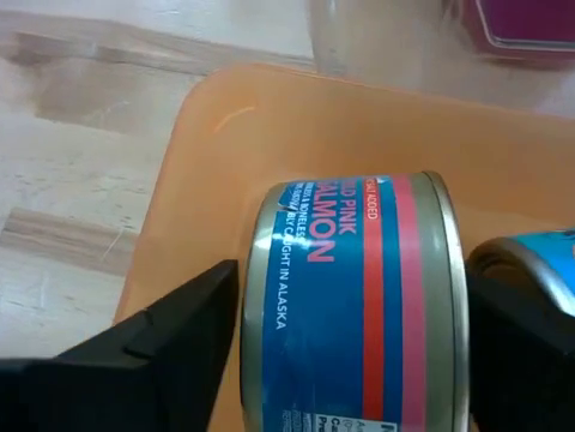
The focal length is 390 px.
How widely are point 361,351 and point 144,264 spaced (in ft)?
0.199

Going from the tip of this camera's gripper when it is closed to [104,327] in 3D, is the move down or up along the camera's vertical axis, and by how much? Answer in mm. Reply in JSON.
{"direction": "down", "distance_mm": 29}

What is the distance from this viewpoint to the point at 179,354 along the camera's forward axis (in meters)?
0.068

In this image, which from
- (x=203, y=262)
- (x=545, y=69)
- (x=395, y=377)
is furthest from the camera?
(x=545, y=69)

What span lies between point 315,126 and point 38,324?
0.144 metres

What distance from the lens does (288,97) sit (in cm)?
11.4

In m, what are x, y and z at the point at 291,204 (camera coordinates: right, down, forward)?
(0.001, -0.003, 0.089)

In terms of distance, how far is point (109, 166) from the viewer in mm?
182

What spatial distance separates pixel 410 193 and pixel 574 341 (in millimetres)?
40

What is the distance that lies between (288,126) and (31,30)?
0.174m

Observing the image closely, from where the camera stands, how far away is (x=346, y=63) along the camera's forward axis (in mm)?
182

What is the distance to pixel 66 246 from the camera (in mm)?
175

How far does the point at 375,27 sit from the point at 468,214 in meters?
0.110

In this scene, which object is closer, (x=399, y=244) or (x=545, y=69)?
(x=399, y=244)

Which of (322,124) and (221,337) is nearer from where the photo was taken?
(221,337)

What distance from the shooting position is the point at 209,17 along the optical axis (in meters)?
0.197

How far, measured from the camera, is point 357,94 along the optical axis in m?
0.109

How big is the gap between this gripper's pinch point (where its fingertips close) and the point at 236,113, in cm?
5.6

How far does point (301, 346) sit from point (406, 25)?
0.556 ft

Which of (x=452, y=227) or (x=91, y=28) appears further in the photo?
(x=91, y=28)

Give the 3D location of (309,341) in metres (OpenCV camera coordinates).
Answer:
(0.004, 0.023, 0.073)

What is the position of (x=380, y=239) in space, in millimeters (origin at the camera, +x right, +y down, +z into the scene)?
(19, 5, 78)

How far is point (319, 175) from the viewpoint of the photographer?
0.121 metres

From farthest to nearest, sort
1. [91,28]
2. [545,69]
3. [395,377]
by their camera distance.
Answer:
1. [91,28]
2. [545,69]
3. [395,377]

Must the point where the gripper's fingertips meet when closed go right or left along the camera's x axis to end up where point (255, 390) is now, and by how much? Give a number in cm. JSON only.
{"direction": "left", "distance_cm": 2.2}

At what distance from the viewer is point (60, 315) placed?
168 mm

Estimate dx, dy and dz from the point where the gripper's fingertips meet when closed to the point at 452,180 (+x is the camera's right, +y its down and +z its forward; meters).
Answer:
(0.036, -0.028, 0.010)
